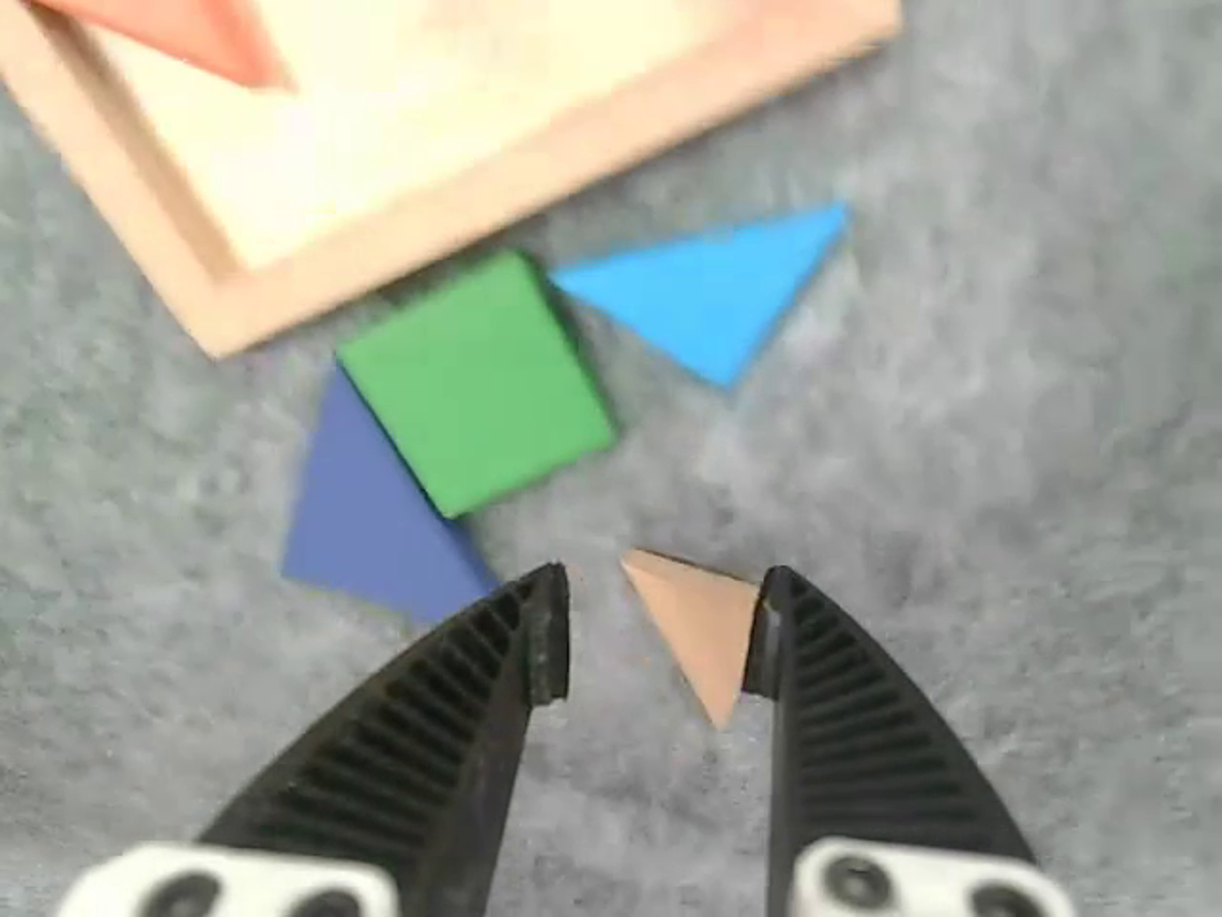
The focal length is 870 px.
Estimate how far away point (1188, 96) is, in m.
0.141
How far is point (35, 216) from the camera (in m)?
0.150
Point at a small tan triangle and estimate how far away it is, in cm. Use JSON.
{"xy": [697, 616], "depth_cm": 17.6}
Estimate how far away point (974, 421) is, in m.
0.168
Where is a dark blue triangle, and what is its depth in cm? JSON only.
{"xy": [373, 516], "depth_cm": 16.6}
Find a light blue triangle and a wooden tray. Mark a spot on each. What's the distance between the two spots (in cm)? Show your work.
Light blue triangle: pixel (716, 297), depth ≈ 14.8 cm
Wooden tray: pixel (573, 153), depth ≈ 13.7 cm
Offset in the image plane ≈ 3.2 cm
Depth offset = 14.8 − 13.7 = 1.1 cm
Distance = √(offset in the image plane² + depth offset²) = √(3.2² + 1.1²) = 3.4 cm
